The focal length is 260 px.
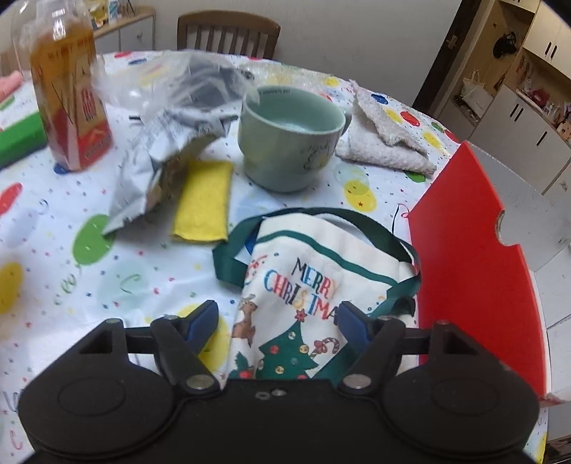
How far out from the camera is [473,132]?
1.89 metres

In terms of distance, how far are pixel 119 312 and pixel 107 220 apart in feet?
0.27

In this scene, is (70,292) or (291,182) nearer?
(70,292)

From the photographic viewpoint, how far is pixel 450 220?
0.19m

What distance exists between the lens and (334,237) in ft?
0.61

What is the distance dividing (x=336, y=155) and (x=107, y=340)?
0.29 m

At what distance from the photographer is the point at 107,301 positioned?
0.15 metres

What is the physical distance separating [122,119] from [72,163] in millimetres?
105

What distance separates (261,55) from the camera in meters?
0.91

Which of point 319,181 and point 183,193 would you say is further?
point 319,181

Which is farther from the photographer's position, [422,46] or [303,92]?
[422,46]

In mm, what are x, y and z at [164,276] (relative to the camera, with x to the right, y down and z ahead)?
(-80, 23, 172)

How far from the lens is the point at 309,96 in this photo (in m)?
0.23

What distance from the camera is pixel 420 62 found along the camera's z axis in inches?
35.56

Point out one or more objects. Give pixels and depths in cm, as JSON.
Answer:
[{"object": "red box", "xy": [475, 257], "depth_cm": 14.7}, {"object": "white towel", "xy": [382, 143], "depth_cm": 31.1}, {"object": "yellow cloth", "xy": [203, 200], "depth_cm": 20.1}, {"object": "green mug", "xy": [289, 136], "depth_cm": 18.0}, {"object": "crumpled silver packet", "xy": [161, 161], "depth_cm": 15.0}]

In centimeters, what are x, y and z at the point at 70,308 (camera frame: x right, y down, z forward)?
(-14.9, 4.6, 14.1)

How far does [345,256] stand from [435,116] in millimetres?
3211

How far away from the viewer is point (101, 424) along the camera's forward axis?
0.03 metres
